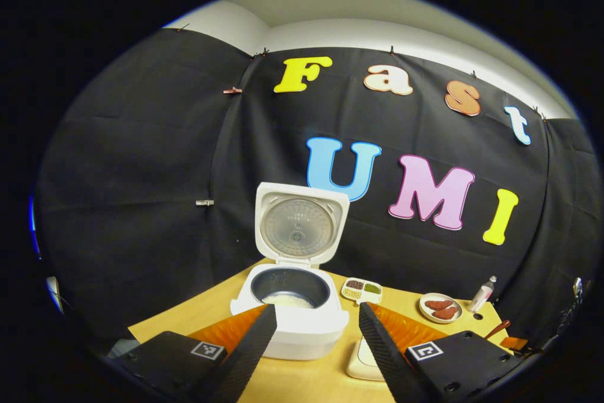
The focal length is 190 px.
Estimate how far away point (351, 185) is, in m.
0.799
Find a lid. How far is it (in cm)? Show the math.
Position in the image: (302, 211)
Edge pixels: (255, 220), (342, 230)
Size in pixels = sqrt((342 - 255)^2 + (230 - 220)^2) = 88 px
Physical size ≈ 24.1 cm
Distance from the camera = focal length * physical size / size in pixels = 190 * 24.1 / 88 = 52.0 cm
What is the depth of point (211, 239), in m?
0.958
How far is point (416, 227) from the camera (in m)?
0.730
